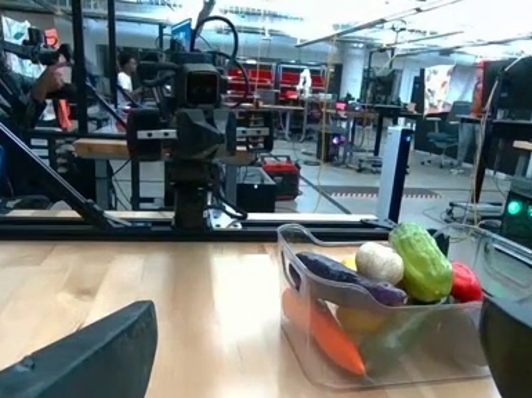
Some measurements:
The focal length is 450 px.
### In this image, how far are the gripper's fingertips from the bin at pixel (369, 344)?
A) 1301 mm B) 301 mm C) 626 mm D) 2705 mm
B

